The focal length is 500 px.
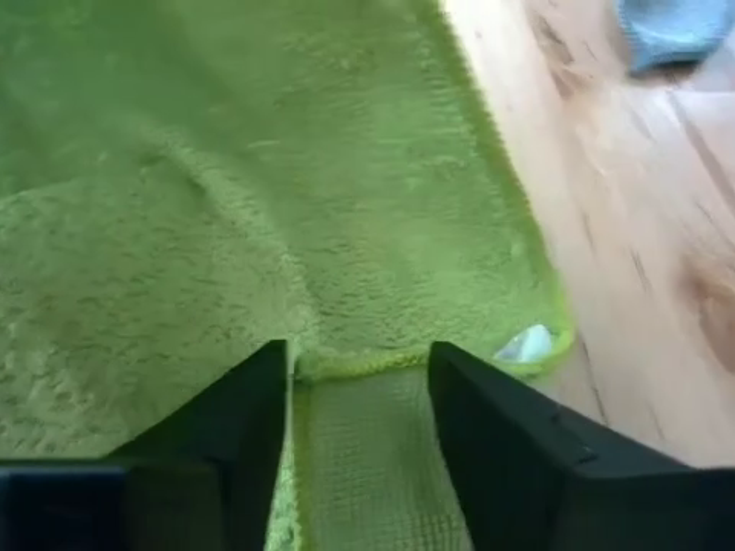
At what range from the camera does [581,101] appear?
0.641ft

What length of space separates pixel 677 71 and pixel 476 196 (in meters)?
0.13

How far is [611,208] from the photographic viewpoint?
171 mm

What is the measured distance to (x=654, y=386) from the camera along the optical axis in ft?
0.46

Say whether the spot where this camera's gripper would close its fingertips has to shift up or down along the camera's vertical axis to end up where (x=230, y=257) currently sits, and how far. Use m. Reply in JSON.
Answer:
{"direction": "up", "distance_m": 0.025}

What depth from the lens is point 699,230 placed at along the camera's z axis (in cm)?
17.2

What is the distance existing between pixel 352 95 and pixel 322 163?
2.5cm

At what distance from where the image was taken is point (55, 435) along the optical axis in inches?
4.12

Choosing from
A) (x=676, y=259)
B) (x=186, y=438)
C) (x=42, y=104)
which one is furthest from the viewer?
(x=676, y=259)

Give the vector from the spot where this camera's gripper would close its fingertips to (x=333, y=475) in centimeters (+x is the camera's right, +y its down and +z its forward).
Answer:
(-0.8, 2.5, 0.2)

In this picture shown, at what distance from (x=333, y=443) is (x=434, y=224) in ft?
0.22

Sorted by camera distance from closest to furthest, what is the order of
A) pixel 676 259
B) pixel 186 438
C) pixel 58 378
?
1. pixel 186 438
2. pixel 58 378
3. pixel 676 259

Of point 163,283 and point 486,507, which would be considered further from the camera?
point 163,283

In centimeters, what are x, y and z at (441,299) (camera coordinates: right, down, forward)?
(2.0, 0.6, 13.6)

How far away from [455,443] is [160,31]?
154 millimetres

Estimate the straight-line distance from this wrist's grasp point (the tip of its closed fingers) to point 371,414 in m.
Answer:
0.02

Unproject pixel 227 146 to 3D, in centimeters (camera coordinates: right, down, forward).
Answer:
(-4.2, -3.9, 14.7)

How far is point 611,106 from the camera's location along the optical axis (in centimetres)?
19.7

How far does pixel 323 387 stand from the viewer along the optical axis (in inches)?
4.77

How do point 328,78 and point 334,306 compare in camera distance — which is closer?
point 334,306

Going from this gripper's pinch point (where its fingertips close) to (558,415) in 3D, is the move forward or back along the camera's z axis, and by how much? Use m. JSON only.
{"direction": "back", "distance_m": 0.037}

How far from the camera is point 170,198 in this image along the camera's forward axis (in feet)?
0.44

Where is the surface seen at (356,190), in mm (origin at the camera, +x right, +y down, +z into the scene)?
(-4, -25, 147)

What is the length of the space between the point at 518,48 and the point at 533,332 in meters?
0.13

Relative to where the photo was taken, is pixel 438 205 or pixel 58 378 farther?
pixel 438 205

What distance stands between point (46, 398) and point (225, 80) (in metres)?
0.11

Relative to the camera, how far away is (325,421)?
11.7cm
